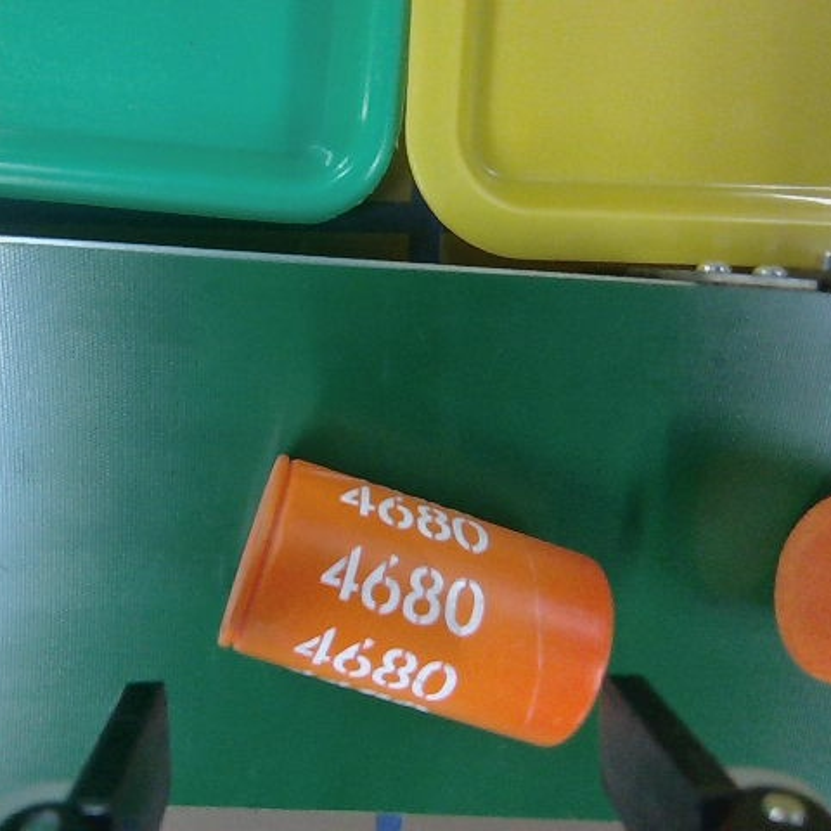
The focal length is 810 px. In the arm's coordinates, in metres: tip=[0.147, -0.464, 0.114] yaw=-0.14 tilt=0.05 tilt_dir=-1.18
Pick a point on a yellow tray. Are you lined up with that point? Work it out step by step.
Yellow tray: pixel (606, 130)
Going straight down, the gripper lands at: (373, 673)
Gap right in the image ≈ 0.083 m
Gap up in the image ≈ 0.129 m
Image right, in the arm's axes = (cos(yaw), sin(yaw)) = (cos(-0.14), sin(-0.14)) = (0.990, -0.140)
Image up, in the arm's axes = (-sin(yaw), cos(yaw)) = (0.140, 0.990)
Move = gap right · image right + gap up · image up = 0.083 · (0.990, -0.140) + 0.129 · (0.140, 0.990) = (0.100, 0.116) m
New position = tip + move = (0.147, -0.464) + (0.100, 0.116) = (0.247, -0.348) m
Distance to move = √(0.100² + 0.116²) = 0.153 m
Lined up (within 0.02 m)? 0.153 ≥ 0.02, so no
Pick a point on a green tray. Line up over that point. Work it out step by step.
Green tray: pixel (219, 108)
Going straight down, the gripper lands at: (373, 673)
Gap right in the image ≈ -0.037 m
Gap up in the image ≈ 0.137 m
Image right, in the arm's axes = (cos(yaw), sin(yaw)) = (cos(-0.14), sin(-0.14)) = (0.990, -0.140)
Image up, in the arm's axes = (-sin(yaw), cos(yaw)) = (0.140, 0.990)
Move = gap right · image right + gap up · image up = -0.037 · (0.990, -0.140) + 0.137 · (0.140, 0.990) = (-0.017, 0.141) m
New position = tip + move = (0.147, -0.464) + (-0.017, 0.141) = (0.130, -0.323) m
Distance to move = √((-0.017)² + 0.141²) = 0.142 m
Lined up before moving (within 0.02 m)? 0.142 ≥ 0.02, so no
